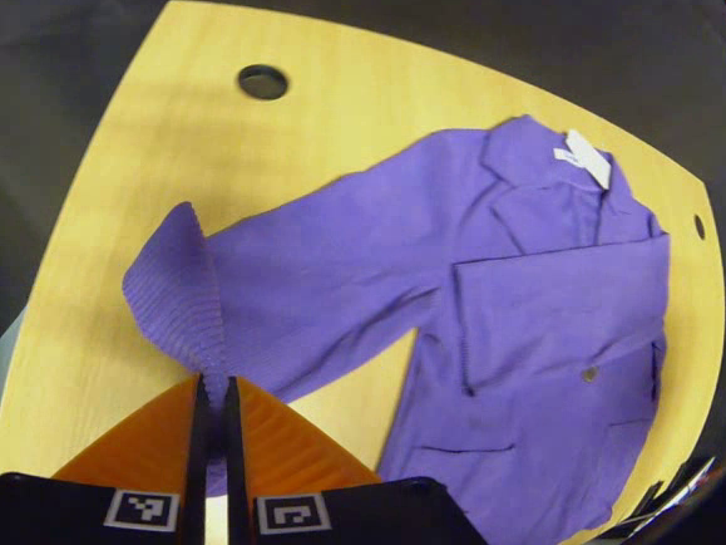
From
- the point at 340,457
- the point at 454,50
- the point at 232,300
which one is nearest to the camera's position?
the point at 340,457

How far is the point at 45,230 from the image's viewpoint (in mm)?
693

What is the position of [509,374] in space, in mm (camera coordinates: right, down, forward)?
(144, 108, 350)

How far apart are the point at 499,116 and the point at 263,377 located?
440mm

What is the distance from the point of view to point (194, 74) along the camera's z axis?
348 mm

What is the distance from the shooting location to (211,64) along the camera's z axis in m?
0.359

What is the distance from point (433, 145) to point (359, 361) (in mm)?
256

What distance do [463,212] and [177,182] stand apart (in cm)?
27.3

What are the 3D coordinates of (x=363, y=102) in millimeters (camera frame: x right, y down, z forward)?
(11, -204, 401)

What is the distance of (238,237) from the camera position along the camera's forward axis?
0.997ft

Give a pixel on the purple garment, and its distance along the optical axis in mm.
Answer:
(522, 317), 373 mm

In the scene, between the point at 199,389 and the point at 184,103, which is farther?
the point at 184,103

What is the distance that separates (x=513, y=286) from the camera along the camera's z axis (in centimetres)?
38.0

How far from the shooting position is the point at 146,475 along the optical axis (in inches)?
2.92

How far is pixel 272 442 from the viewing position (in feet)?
0.338

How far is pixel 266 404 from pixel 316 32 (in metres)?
0.486

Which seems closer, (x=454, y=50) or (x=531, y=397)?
(x=531, y=397)

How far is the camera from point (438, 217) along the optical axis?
0.377m
